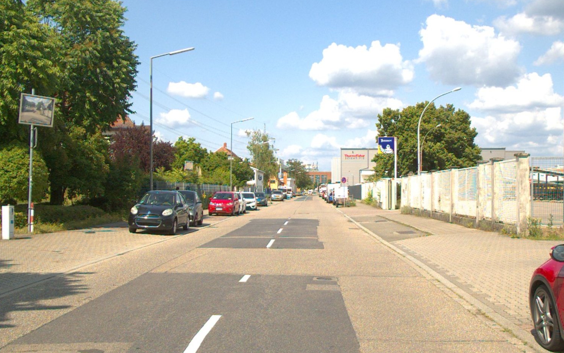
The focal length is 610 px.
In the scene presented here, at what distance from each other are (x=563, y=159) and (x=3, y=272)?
14.9 metres

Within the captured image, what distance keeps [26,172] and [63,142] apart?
6.52 m

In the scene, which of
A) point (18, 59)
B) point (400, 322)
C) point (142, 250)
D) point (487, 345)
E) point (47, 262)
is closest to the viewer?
point (487, 345)

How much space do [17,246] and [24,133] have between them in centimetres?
688

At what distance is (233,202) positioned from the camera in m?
39.2

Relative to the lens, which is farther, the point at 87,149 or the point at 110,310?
the point at 87,149

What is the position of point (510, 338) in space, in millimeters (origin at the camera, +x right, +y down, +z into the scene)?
(2418, 1637, 6379)

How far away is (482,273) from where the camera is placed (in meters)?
10.9

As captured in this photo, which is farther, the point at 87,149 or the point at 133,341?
the point at 87,149

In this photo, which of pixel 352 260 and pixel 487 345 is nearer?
pixel 487 345

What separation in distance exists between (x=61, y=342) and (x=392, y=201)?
159 ft

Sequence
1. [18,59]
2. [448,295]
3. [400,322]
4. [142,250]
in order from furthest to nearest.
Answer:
1. [18,59]
2. [142,250]
3. [448,295]
4. [400,322]

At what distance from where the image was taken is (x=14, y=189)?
2071 centimetres

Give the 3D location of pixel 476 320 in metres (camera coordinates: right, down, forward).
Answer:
(2.34, 1.65, 7.27)

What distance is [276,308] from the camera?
8.04 metres

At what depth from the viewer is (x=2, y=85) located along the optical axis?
20.8 m

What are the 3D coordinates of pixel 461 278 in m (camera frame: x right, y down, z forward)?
(3.13, 1.70, 10.55)

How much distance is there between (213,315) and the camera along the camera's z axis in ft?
25.1

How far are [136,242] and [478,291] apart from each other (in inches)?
465

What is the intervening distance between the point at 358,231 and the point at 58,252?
489 inches

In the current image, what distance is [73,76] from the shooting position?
91.1 feet

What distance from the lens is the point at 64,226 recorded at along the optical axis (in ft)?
73.1

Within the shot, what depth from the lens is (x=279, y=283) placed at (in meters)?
10.2
